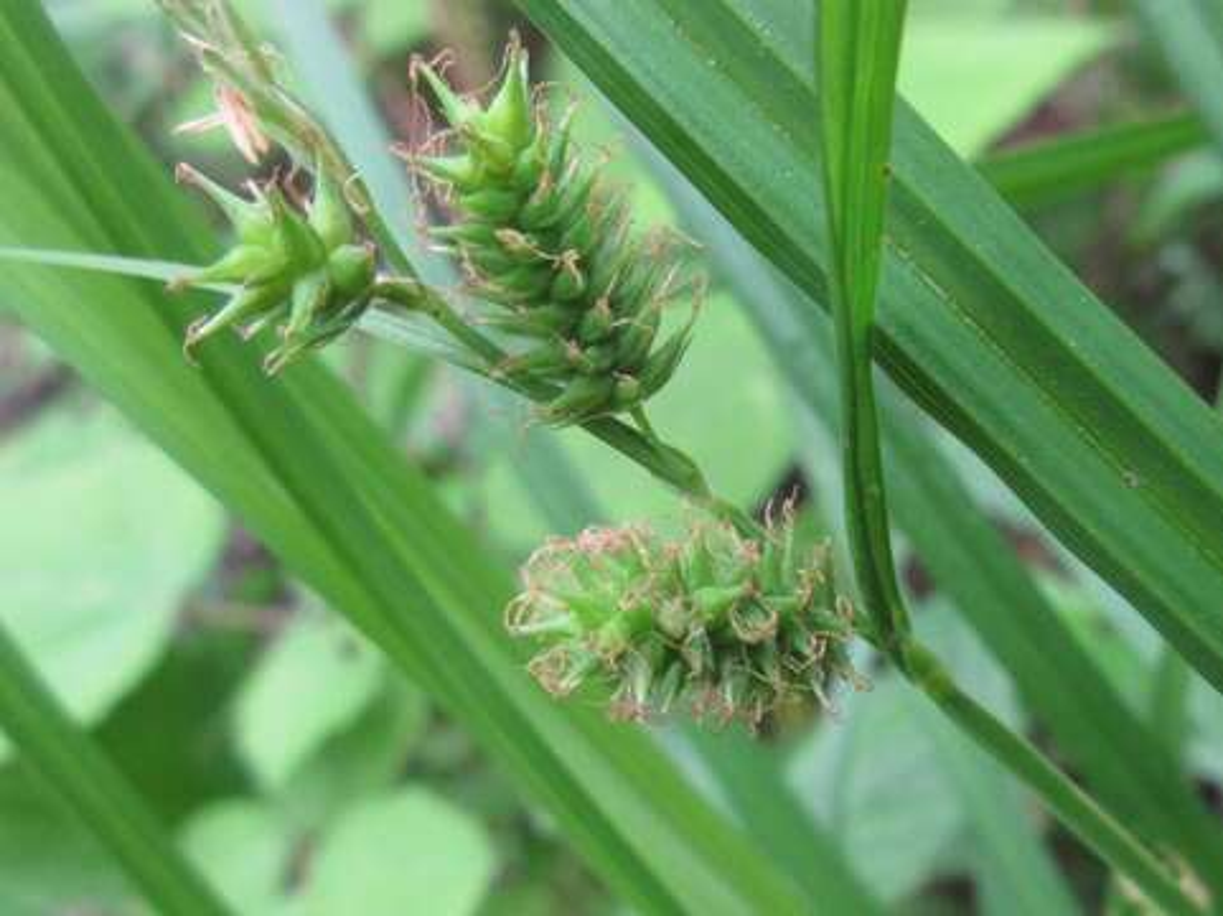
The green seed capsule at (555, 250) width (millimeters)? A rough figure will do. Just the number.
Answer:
8
